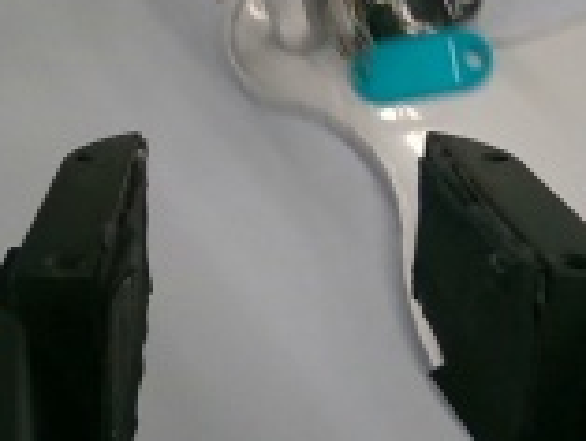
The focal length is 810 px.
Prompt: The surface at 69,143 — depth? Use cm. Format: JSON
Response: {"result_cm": 31.8}

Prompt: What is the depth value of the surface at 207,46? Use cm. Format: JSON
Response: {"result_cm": 31.8}

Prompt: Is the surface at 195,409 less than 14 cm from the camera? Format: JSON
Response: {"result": false}

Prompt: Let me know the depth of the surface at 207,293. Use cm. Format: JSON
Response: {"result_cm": 29.6}

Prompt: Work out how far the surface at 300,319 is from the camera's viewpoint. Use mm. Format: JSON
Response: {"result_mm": 289}

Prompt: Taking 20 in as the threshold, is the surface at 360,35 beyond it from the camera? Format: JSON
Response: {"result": false}

